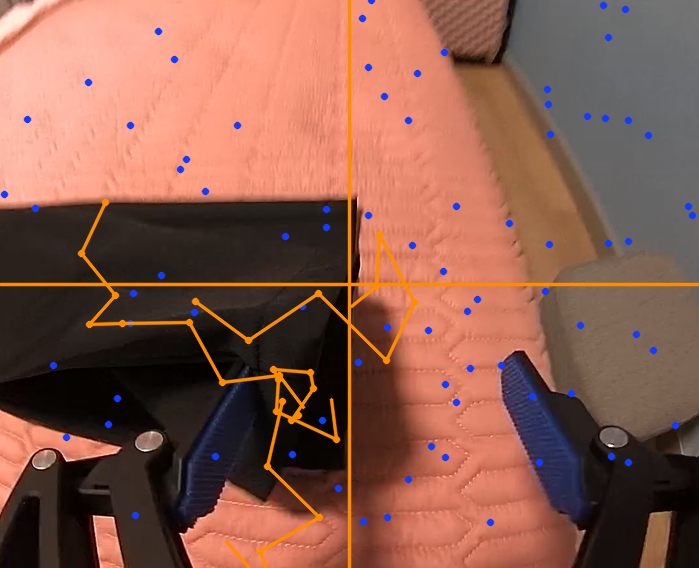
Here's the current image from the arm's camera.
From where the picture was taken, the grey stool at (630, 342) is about 374 millimeters away.
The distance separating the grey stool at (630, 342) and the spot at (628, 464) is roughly 408 millimeters.
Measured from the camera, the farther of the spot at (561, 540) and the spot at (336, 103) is the spot at (336, 103).
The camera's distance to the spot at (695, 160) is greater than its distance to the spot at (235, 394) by 318 millimeters.
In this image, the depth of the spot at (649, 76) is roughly 483 millimeters.
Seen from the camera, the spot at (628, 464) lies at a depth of 62 millimeters.
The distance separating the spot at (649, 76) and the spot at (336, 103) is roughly 595 millimeters.
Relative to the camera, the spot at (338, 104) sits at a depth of 294 millimeters.
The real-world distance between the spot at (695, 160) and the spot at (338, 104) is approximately 546 millimeters.
